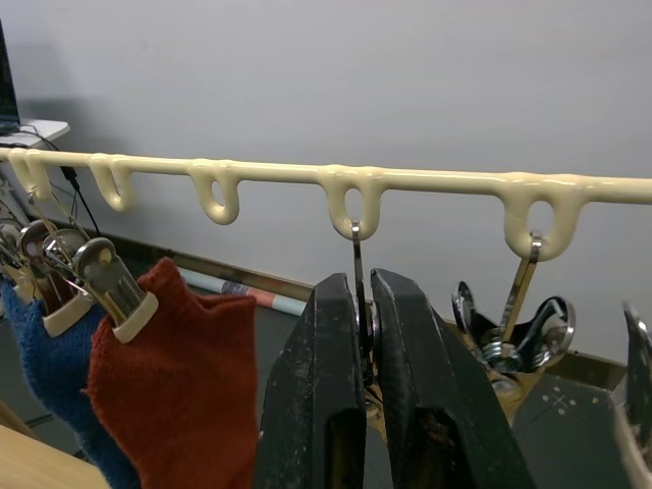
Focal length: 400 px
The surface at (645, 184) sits 92 mm from the camera.
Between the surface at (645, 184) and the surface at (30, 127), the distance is 1135 mm.
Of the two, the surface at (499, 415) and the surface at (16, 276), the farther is the surface at (16, 276).
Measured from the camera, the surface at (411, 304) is 79 mm away.
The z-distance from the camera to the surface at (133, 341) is 142 mm.
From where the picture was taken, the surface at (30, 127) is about 897 mm away.
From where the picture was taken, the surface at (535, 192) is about 98 mm away.
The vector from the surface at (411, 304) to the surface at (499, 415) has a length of 25 mm.
